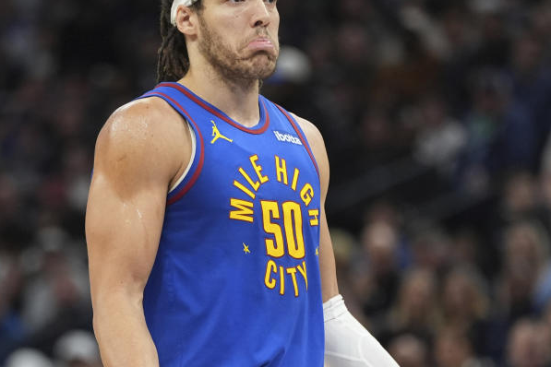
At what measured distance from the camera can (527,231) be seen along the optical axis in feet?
66.1

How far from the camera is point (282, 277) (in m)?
8.33

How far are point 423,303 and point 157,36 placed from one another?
11.9 m

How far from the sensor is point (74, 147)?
27925 millimetres

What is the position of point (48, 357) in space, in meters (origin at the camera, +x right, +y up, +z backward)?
(-2.00, -1.53, -23.29)

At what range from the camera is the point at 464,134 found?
25564 mm

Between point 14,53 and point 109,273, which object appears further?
point 14,53

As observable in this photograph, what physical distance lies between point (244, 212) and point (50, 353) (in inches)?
603

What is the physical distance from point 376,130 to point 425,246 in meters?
3.66

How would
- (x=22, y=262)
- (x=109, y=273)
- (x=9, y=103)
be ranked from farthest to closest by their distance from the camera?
(x=9, y=103) > (x=22, y=262) > (x=109, y=273)

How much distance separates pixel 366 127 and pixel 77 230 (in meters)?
3.26

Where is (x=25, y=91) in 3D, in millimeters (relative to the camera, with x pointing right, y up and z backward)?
(-2894, 1062, -30708)

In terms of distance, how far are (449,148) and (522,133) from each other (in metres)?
1.99

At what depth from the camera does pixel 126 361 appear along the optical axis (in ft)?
24.8

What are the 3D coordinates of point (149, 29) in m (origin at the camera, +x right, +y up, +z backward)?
(-1.47, 1.81, -31.12)

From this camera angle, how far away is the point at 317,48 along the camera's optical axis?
2806cm

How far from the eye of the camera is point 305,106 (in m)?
23.9

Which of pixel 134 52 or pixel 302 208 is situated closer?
pixel 302 208

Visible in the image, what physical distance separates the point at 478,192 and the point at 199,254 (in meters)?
15.3

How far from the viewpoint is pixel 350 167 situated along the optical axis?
82.1 feet

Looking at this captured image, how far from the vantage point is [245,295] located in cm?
812

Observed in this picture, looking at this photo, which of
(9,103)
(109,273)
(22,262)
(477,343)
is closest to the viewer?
(109,273)

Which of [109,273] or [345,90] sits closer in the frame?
[109,273]
